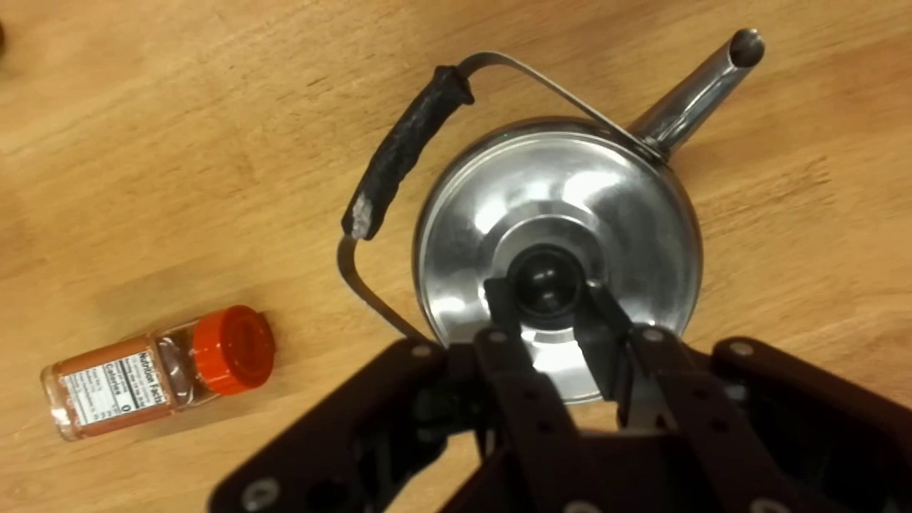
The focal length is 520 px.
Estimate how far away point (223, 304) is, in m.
0.291
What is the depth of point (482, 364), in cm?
11.6
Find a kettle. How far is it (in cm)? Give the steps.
Pixel: (561, 191)
Edges: (383, 140), (698, 226)
Size in the image = √((698 - 383)² + (226 - 140)²) = 327 px
True size ≈ 11.7 cm
Depth = focal length · true size / size in the image = 520 · 11.7 / 327 = 18.6 cm
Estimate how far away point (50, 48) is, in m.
0.291
